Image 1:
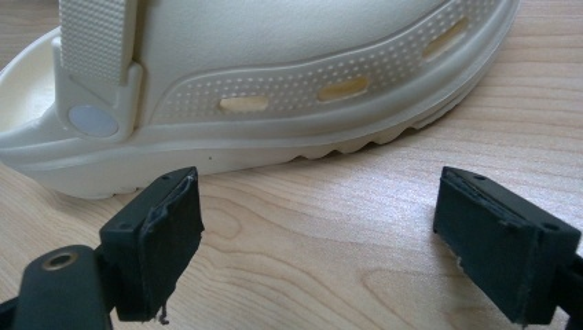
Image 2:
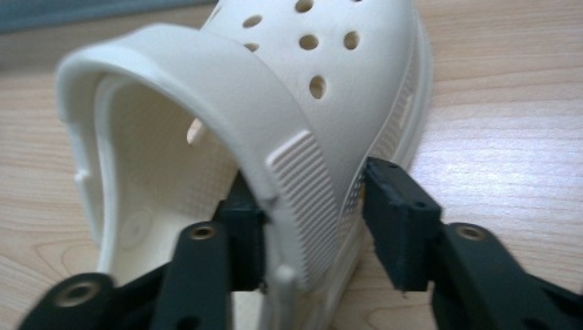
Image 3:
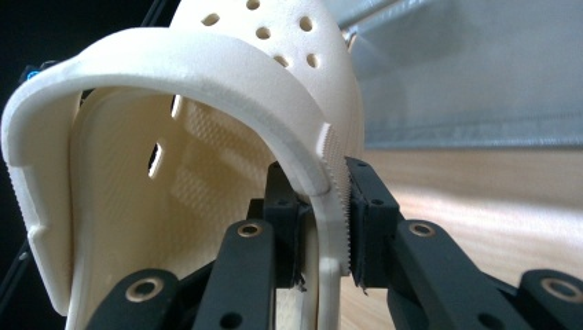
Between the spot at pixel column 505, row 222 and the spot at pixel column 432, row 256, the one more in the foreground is the spot at pixel column 432, row 256.
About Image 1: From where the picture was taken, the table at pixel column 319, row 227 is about 121 millimetres away.
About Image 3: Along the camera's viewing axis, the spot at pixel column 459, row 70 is 347 millimetres out.
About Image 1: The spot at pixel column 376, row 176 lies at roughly 123 millimetres from the camera.
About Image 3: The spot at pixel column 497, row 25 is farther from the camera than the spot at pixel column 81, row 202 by 225 millimetres.
